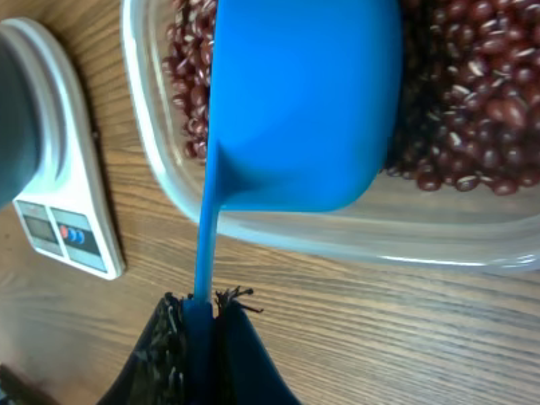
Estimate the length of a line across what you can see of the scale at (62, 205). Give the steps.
True span ~ 21.8 cm
Edge pixels: (17, 18), (76, 267)
Apparent span = sqrt((76 - 17)**2 + (267 - 18)**2) = 256 px
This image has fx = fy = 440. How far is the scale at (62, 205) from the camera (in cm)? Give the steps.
Distance = focal length * true span / apparent span = 440 * 21.8 / 256 = 37.5 cm
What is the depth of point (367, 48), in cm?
10.6
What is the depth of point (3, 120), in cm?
29.0
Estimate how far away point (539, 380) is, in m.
0.170
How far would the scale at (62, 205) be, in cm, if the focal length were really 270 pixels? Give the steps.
Distance = focal length * true span / apparent span = 270 * 21.8 / 256 = 23.0 cm
